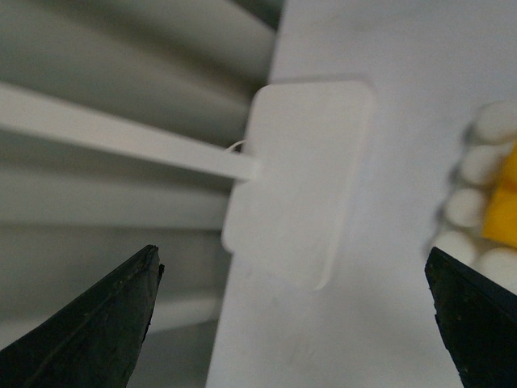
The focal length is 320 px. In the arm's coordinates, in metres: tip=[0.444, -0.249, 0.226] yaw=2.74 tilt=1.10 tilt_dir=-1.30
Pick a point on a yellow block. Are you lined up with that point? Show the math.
Yellow block: at (506, 205)
Where the gripper would land if lowered straight down: (491, 273)
Gap right in the picture ≈ 0.025 m
Gap up in the picture ≈ 0.039 m
Picture right, in the arm's axes = (cos(yaw), sin(yaw)) = (cos(2.74), sin(2.74)) = (-0.920, 0.391)
Picture up, in the arm's axes = (-sin(yaw), cos(yaw)) = (-0.391, -0.920)
Move = gap right × picture right + gap up × picture up = 0.025 × (-0.920, 0.391) + 0.039 × (-0.391, -0.920) = (-0.038, -0.026) m
Target = tip + move = (0.444, -0.249) + (-0.038, -0.026) = (0.406, -0.275) m
Distance to move = √((-0.038)² + (-0.026)²) = 0.046 m
Lined up (within 0.02 m)? 0.046 ≥ 0.02, so no
